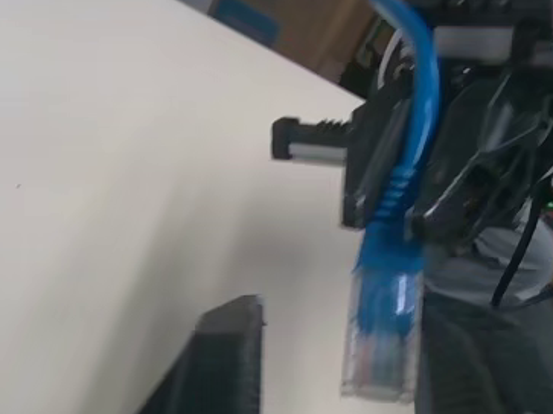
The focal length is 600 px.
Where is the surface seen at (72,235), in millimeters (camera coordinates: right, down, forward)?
(-86, 12, 256)

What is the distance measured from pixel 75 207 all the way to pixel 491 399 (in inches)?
9.25

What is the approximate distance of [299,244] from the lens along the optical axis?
0.341 m

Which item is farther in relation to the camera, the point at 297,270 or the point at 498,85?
the point at 297,270

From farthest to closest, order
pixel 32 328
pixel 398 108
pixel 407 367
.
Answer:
pixel 32 328
pixel 398 108
pixel 407 367

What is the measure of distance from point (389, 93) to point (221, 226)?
0.192m

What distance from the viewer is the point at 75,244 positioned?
25.1cm

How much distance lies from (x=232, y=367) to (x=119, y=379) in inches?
5.71

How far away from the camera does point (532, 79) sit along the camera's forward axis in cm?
16.3

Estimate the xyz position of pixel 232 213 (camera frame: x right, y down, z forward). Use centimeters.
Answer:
(-2.4, 0.4, 33.5)

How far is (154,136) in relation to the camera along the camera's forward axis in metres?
0.363

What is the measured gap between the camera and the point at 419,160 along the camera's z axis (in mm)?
119

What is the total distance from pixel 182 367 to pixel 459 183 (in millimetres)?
67

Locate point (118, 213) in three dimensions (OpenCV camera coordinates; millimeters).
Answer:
(-74, 4, 285)

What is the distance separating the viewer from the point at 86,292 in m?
0.231

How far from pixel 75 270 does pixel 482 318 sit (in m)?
0.189

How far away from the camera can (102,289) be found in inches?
9.33

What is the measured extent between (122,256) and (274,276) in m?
0.080

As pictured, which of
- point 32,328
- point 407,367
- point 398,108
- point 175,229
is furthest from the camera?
point 175,229

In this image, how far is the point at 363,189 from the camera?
112mm

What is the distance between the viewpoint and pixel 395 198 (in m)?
0.114

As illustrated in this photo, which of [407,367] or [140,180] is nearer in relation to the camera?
[407,367]
